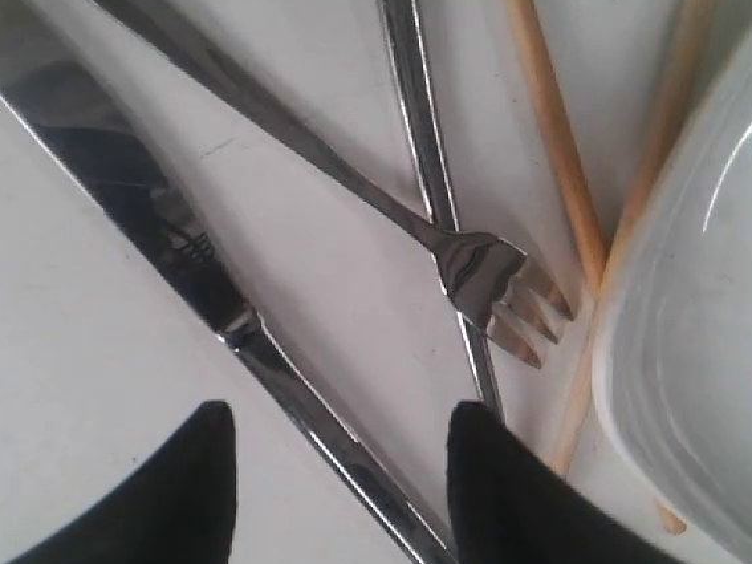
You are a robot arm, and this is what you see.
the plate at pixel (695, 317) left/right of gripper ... right
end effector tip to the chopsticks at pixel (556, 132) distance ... 10.4 centimeters
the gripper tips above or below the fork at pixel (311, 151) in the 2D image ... below
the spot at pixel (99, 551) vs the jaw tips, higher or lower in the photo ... lower
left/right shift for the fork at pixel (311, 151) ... 0.7 centimeters left
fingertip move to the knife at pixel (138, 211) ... 4.5 centimeters left, then 3.4 centimeters up, then 4.1 centimeters forward
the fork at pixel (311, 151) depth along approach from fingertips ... 5.6 centimeters
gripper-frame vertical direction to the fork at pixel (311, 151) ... up
